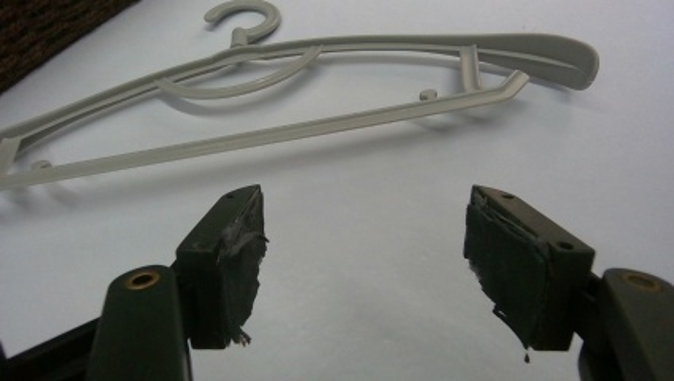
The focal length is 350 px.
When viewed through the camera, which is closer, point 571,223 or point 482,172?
point 571,223

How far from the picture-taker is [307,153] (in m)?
0.211

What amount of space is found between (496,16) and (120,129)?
0.292 metres

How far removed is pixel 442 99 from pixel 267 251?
13.1 centimetres

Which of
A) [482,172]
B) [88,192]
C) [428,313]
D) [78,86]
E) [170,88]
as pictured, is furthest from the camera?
[78,86]

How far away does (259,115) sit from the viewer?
23.3 cm

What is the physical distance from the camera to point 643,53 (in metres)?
0.231

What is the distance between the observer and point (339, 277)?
168 millimetres

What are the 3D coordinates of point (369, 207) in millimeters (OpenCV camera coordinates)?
(18, 9, 186)

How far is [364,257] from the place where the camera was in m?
0.171

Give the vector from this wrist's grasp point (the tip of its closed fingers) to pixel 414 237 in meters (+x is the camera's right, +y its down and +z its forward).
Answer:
(0.030, 0.017, 0.062)

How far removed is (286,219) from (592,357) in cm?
14.5

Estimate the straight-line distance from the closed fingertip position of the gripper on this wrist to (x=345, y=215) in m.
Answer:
0.073

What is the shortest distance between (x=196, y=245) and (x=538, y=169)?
184 millimetres

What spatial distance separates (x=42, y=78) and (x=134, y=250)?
202 millimetres

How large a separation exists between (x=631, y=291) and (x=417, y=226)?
0.384ft

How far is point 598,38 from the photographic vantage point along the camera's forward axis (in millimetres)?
242

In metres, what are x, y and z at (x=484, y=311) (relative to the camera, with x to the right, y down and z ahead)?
(0.065, 0.054, 0.152)

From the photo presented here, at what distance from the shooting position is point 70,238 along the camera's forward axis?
196 mm

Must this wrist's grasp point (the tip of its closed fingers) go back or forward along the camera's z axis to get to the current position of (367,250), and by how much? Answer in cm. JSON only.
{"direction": "forward", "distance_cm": 6.1}

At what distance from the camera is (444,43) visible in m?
0.232

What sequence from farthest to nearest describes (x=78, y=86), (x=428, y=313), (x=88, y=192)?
(x=78, y=86), (x=88, y=192), (x=428, y=313)

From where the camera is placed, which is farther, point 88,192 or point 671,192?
point 88,192

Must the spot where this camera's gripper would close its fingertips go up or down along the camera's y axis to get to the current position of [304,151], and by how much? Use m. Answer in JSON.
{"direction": "up", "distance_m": 0.030}

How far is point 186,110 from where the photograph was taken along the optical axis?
24.3 cm

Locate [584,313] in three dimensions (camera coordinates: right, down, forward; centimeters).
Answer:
(4.8, 2.4, 6.6)

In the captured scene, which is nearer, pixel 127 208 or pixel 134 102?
pixel 127 208
